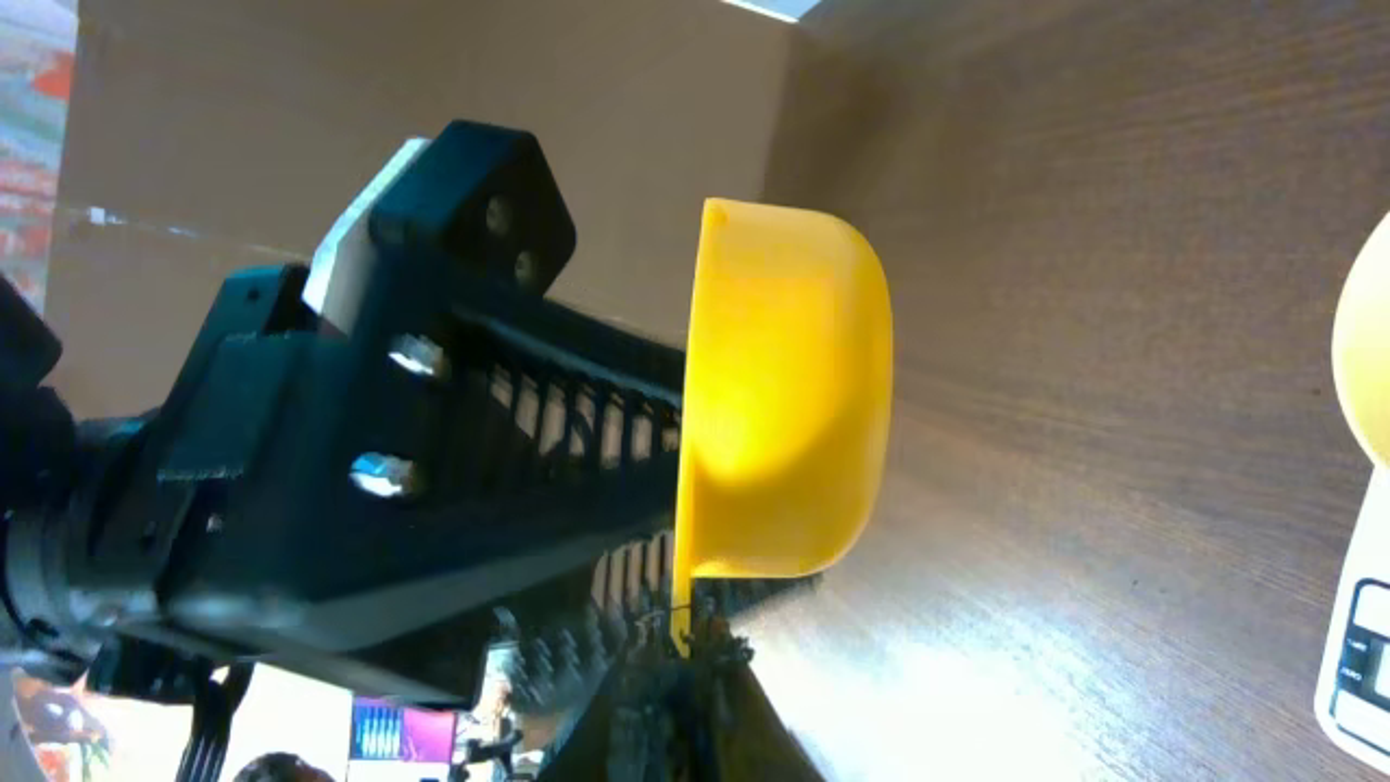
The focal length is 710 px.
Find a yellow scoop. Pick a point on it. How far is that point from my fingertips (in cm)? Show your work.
Where the fingertips would meet: at (687, 649), depth ≈ 9.5 cm
Yellow scoop: at (789, 350), depth ≈ 9.7 cm
Ahead = object depth − fingertip depth = 9.7 − 9.5 = 0.2 cm
Right of the fingertips ≈ 1.4 cm
Down from the fingertips ≈ -4.0 cm
Total distance = √(ahead² + right² + down²) = √(0.2² + 1.4² + (-4.0)²) = 4.2 cm
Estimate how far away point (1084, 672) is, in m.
0.36
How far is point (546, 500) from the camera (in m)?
0.11
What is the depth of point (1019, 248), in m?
0.46
